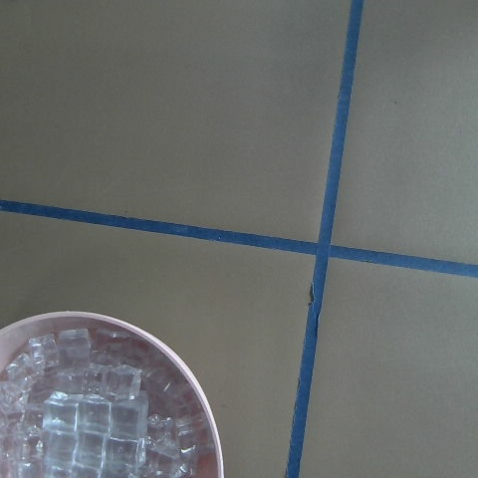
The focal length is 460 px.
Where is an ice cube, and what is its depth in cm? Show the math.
Location: (127, 412)
Opposite edges: (128, 438), (130, 399)
Size in pixels = √((130 - 128)² + (438 - 399)²) = 39 px
Physical size ≈ 2.7 cm
Distance = focal length · physical size / size in pixels = 460 · 2.7 / 39 = 31.8 cm
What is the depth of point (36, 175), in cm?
41.9
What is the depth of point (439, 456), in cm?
36.4
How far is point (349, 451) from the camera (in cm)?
37.1
